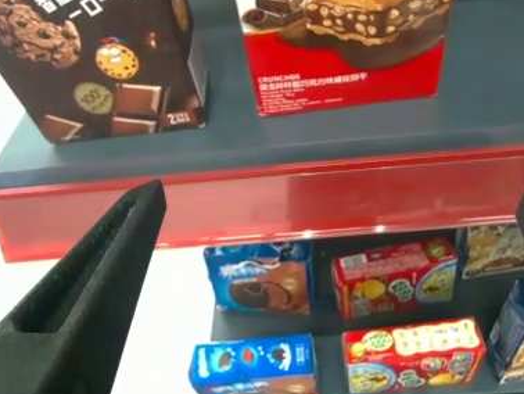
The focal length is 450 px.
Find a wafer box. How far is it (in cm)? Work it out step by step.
Pixel: (343, 27)
Endpoints: (244, 43), (444, 43)
Span in pixels = 444 - 244 = 200 px
Physical span ≈ 11.0 cm
Distance from the camera = focal length × physical span / span in pixels = 450 × 11.0 / 200 = 24.8 cm
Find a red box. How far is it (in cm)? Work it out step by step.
Pixel: (411, 357)
Endpoints: (347, 364), (484, 348)
Span in pixels = √((484 - 347)² + (364 - 348)²) = 138 px
Physical span ≈ 15.2 cm
Distance from the camera = focal length × physical span / span in pixels = 450 × 15.2 / 138 = 49.6 cm
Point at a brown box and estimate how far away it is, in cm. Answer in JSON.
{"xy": [85, 32], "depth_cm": 24.6}
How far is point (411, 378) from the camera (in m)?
0.534
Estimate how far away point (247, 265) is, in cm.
60.0
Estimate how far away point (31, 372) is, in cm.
7.1
